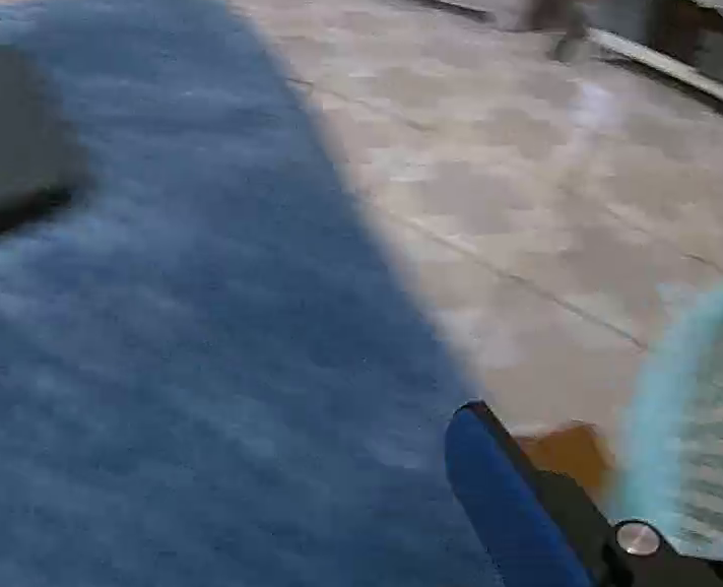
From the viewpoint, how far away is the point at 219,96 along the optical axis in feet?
0.965

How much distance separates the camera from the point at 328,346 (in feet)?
0.659

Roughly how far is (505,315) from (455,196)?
0.292m

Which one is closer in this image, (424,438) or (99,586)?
(99,586)

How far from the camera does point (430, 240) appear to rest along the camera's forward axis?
103.2 centimetres

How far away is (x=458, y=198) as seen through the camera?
1.129 metres

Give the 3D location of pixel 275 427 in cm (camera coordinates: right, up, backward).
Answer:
(-2.3, -3.8, -17.6)

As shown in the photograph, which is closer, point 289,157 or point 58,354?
point 58,354

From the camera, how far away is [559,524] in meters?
0.083

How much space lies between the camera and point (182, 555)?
144 mm

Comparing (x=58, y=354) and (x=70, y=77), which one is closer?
(x=58, y=354)

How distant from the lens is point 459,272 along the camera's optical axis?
98.5 centimetres

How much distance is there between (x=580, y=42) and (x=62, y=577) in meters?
2.078

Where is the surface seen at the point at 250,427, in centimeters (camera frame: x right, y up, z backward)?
(-3.1, -3.8, -17.5)

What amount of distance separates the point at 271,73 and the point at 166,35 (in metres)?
0.070

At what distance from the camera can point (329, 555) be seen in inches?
5.94

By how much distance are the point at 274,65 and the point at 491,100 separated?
1194 millimetres

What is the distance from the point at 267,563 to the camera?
5.77 inches

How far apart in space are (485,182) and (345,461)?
1.069m

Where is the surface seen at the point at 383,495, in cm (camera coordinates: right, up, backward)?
(0.8, -5.5, -16.6)

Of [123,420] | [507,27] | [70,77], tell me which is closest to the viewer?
[123,420]

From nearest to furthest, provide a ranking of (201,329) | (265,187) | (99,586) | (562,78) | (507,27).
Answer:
(99,586) → (201,329) → (265,187) → (562,78) → (507,27)

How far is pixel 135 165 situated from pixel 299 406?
13.1cm
